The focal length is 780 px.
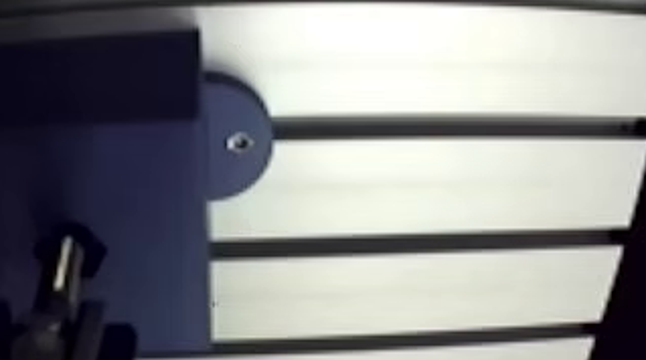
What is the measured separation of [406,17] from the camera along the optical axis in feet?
0.838

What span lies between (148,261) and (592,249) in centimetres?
19.5

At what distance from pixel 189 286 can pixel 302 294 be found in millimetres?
100

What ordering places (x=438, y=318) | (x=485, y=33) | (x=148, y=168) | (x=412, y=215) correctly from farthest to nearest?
(x=438, y=318) > (x=412, y=215) > (x=485, y=33) > (x=148, y=168)

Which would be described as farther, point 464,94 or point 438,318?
point 438,318

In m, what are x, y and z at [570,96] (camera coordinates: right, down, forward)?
(0.092, -0.032, 0.277)

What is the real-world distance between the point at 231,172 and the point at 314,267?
0.060 m

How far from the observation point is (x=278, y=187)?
0.920 ft

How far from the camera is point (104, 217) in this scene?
19.8 cm

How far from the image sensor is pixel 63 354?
0.523ft

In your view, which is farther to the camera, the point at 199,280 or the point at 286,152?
the point at 286,152

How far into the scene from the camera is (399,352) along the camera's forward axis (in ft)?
1.080

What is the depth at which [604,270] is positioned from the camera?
1.049ft

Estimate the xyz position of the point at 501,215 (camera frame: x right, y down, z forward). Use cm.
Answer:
(7.0, 1.3, 29.9)

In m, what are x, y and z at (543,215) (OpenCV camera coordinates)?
(0.088, 0.013, 0.301)

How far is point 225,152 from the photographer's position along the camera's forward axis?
25.9 centimetres

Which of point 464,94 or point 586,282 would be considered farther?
point 586,282

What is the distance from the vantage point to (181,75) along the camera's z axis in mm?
213

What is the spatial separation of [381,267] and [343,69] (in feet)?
0.279

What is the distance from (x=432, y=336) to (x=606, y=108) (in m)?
0.124

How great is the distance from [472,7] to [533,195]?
0.081 m

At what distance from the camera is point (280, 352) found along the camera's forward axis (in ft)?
1.055

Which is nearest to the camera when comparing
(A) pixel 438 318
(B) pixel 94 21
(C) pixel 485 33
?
(B) pixel 94 21
